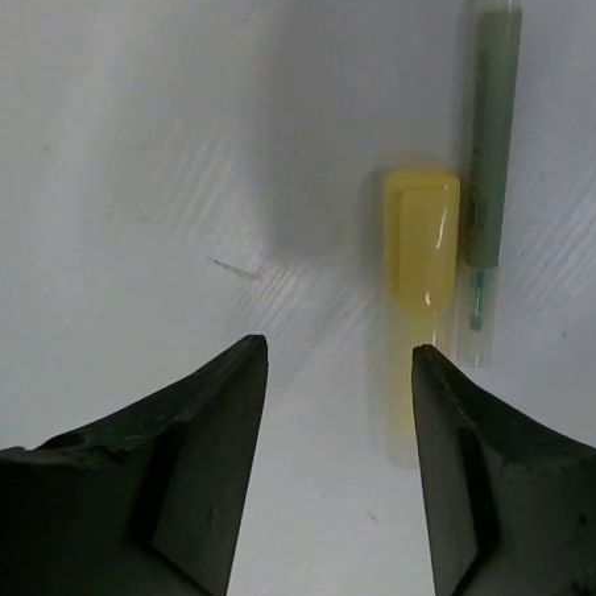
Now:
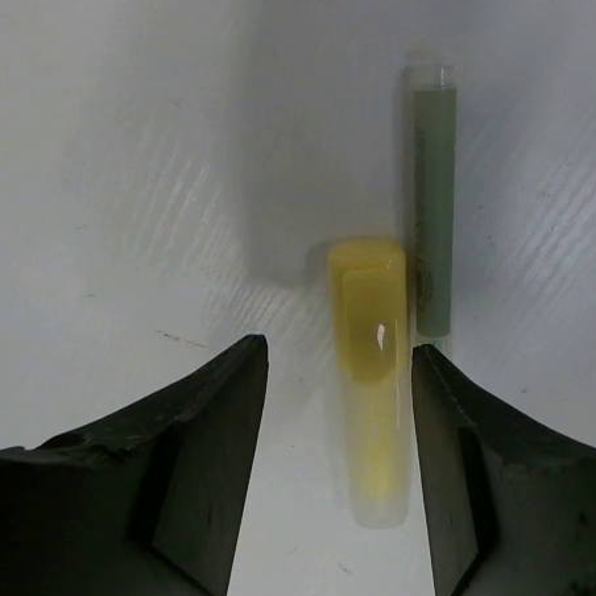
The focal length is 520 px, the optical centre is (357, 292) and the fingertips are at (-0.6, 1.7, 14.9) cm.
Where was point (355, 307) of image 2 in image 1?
[410, 227]
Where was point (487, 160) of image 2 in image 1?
[545, 89]
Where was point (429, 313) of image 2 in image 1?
[479, 243]
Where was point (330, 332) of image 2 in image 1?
[376, 266]
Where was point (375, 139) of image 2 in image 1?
[437, 64]
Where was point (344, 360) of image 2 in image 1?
[395, 282]
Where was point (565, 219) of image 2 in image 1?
out of view
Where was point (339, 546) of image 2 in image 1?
[370, 490]
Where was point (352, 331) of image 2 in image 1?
[405, 251]
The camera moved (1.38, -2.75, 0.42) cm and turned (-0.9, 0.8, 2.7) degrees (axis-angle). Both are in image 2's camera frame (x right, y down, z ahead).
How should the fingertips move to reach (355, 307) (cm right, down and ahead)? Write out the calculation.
Match in image 1: (410, 227)
Lens distortion: small
Without the rotation = (410, 227) rotated by (0.9, -0.8, -2.7) degrees = (399, 217)
Parallax in y = 217 - 307 = -90 px
Pixels from centre = 217 - 292 = -75 px
Depth = (focal length * move down - pixels from centre * move ahead) / parallax = (520 * (-2.75) - (-75) * 0.42) / (-90) = (-1430 - (-31.5)) / (-90) = -1398.5 / (-90) = 15.5 cm
Right of the camera = (x - centre x) * depth / focal length = (355 - 357) * 15.5 / 520 = -0.1 cm
Down from the camera = (y - centre y) * depth / focal length = (307 - 292) * 15.5 / 520 = 0.4 cm
From the fingertips = (right, down, depth) - fingertips = (-0.1, 0.4, 15.5) - (-0.6, 1.7, 14.9) = (0.5, -1.3, 0.6) cm
If I closed now, would that point be between the fingertips? maybe
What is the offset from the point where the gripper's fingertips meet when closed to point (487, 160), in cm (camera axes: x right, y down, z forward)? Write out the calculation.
Match in image 1: (545, 89)
Lens distortion: small
Without the rotation = (545, 89) rotated by (0.9, -0.8, -2.7) degrees = (528, 72)
Parallax in y = 72 - 160 = -88 px
Pixels from centre = 72 - 292 = -220 px
Depth = (focal length * move down - pixels from centre * move ahead) / parallax = (520 * (-2.75) - (-220) * 0.42) / (-88) = (-1430 - (-92.4)) / (-88) = -1337.6 / (-88) = 15.2 cm
Right of the camera = (x - centre x) * depth / focal length = (487 - 357) * 15.2 / 520 = 3.8 cm
Down from the camera = (y - centre y) * depth / focal length = (160 - 292) * 15.2 / 520 = -3.9 cm
From the fingertips = (right, down, depth) - fingertips = (3.8, -3.9, 15.2) - (-0.6, 1.7, 14.9) = (4.4, -5.6, 0.3) cm
If I closed now, would that point be between the fingertips? no
